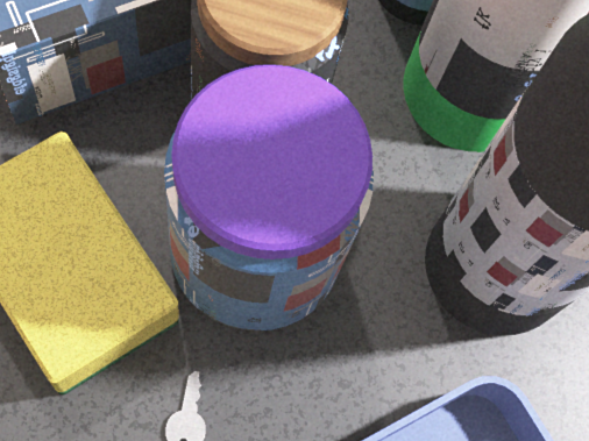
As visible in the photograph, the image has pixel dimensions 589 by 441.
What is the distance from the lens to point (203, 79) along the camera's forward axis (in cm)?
46.9

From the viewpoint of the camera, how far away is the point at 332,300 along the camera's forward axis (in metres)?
0.505

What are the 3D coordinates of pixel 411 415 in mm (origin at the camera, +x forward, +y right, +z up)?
(453, 53, -89)

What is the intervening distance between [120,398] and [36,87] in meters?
0.160

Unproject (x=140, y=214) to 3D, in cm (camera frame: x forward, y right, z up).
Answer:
(51.1, -7.9, 0.3)

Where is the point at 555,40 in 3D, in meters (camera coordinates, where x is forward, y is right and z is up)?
(0.433, 0.111, 0.076)

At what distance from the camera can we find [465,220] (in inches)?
17.42

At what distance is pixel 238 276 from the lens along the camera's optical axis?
409mm

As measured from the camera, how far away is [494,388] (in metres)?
0.471

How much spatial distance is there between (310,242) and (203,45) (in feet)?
0.369

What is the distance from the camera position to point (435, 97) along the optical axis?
0.511 m

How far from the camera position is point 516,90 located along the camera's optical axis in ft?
1.558

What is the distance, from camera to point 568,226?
369 mm

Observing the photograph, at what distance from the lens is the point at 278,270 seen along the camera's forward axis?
15.69 inches
